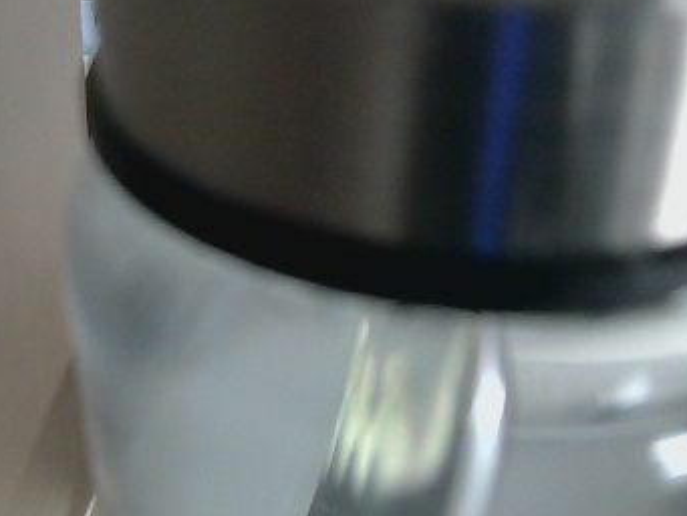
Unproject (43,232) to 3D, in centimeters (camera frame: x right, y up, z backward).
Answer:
(-19.1, 1.6, -58.2)

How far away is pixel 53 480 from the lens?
0.70 meters

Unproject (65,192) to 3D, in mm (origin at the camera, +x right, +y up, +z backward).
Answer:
(-189, 45, -623)

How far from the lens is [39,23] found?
1.684 ft

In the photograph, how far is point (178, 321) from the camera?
0.34m

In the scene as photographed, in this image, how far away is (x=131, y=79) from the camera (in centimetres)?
38.9

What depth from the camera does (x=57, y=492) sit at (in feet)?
2.37

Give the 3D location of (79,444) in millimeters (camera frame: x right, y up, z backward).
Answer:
(-225, -159, -782)

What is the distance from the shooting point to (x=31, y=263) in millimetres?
566

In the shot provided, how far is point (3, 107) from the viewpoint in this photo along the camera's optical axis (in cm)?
47.7

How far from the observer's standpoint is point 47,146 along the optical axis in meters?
0.56

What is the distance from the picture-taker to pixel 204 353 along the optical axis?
12.83 inches
